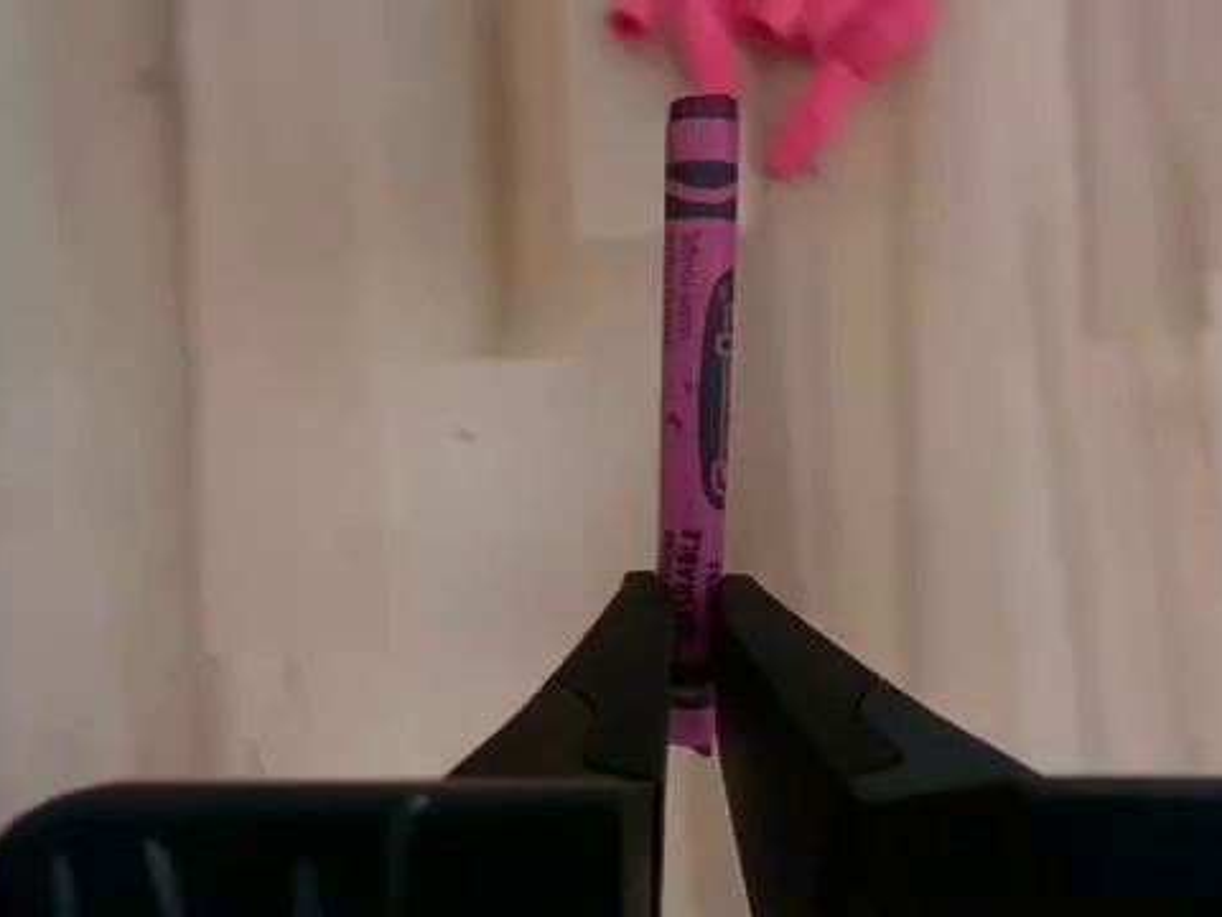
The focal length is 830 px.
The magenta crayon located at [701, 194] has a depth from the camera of 9.5 centimeters.
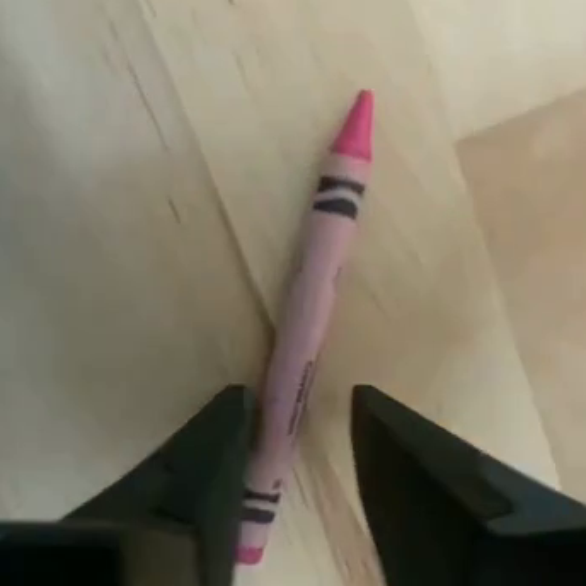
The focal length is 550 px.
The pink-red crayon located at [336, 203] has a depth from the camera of 10.1 centimeters.
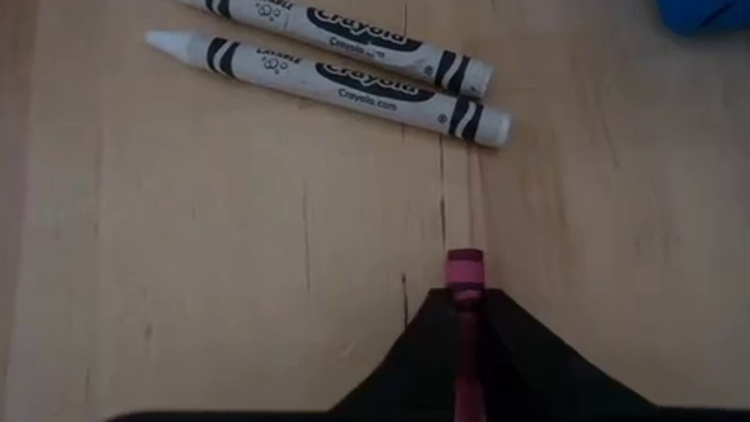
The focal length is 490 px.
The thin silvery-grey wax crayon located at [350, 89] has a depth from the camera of 9.5 centimeters.
